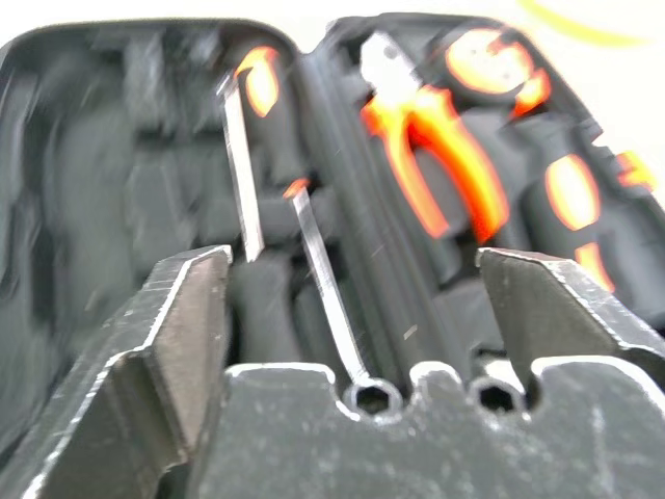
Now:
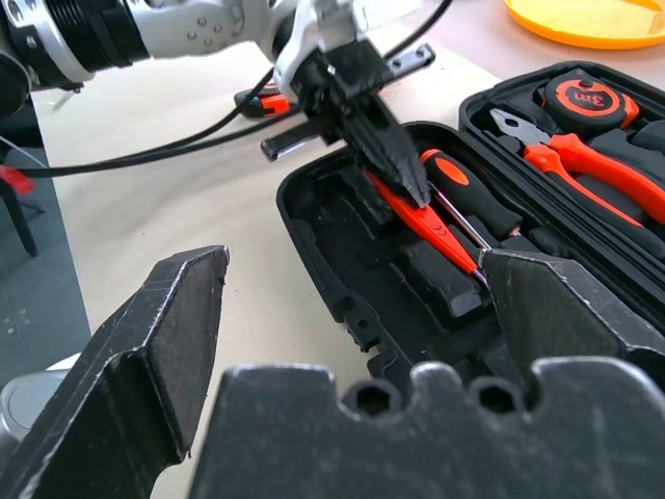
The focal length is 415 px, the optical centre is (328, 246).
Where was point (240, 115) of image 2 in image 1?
out of view
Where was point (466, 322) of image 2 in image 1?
hidden
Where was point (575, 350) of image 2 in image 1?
on the gripper
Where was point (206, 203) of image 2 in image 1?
out of view
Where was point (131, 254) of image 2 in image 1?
out of view
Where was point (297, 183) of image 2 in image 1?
[58, 41]
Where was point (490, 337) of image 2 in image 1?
hidden
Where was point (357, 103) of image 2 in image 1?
out of view
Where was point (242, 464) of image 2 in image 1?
on the gripper
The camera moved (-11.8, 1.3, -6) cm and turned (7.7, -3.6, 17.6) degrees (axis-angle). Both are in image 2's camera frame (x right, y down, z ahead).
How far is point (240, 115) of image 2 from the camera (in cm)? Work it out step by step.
Same point in image 1: out of view, so can't triangulate
Depth by eye ~ 37.1 cm
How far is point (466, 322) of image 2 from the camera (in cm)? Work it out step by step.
Same point in image 1: hidden, so can't triangulate
Depth by eye ~ 21.9 cm
